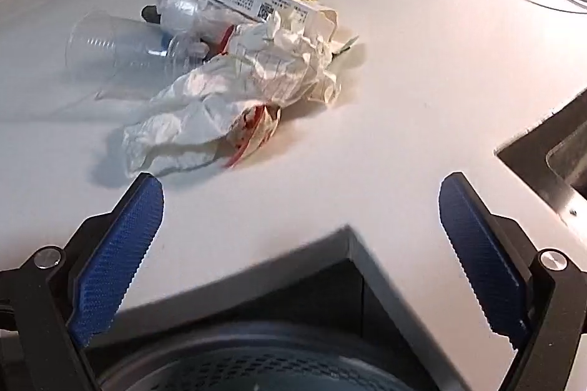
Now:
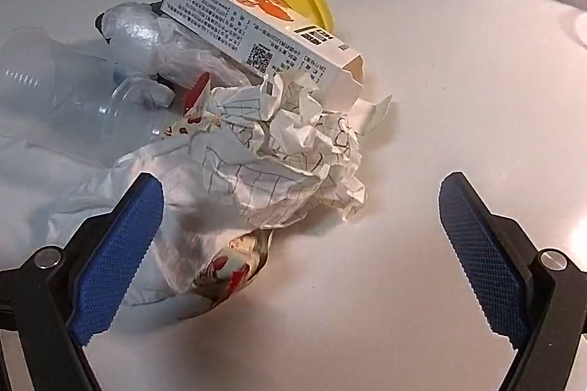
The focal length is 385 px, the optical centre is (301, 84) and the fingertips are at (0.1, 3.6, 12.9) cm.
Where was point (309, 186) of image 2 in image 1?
[299, 70]
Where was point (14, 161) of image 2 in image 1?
[85, 110]
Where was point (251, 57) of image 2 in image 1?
[260, 12]
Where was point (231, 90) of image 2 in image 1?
[249, 27]
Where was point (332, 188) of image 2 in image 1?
[314, 75]
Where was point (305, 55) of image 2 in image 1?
[294, 6]
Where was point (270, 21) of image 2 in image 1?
out of view
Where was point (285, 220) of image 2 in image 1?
[287, 98]
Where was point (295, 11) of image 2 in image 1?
out of view
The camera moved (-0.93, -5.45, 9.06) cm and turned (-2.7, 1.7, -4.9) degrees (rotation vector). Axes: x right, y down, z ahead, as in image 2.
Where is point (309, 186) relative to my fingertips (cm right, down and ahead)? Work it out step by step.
In image 1: (299, 70)
Lens distortion: small
Corrected for the turn = (299, 70) rotated by (2.7, -1.7, 4.9) degrees = (290, 51)
Parallax in y = 51 - 186 = -135 px
Pixels from centre = 51 - 84 = -33 px
Depth = (focal length · move down - pixels from centre · move ahead) / parallax = (385 · (-5.45) - (-33) · 9.06) / (-135) = (-2098.25 - (-298.98)) / (-135) = -1799.27 / (-135) = 13.3 cm
Right of the camera = (x - centre x) · depth / focal length = (309 - 301) · 13.3 / 385 = 0.3 cm
Down from the camera = (y - centre y) · depth / focal length = (186 - 84) · 13.3 / 385 = 3.5 cm
Offset = (right, down, depth) - fingertips = (0.3, 3.5, 13.3) - (0.1, 3.6, 12.9) = (0.2, -0.1, 0.4) cm
Would closing now pinch that exact spot? yes
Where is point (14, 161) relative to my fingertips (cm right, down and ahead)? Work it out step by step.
In image 1: (85, 110)
Lens distortion: too large to triangulate
Depth by eye ≈ 18.4 cm
Right of the camera ≈ -17.7 cm
Down from the camera ≈ 4.7 cm
Offset = (right, down, depth) - fingertips = (-17.7, 4.7, 18.4) - (0.1, 3.6, 12.9) = (-17.8, 1.1, 5.5) cm
Would closing now pinch that exact spot? no
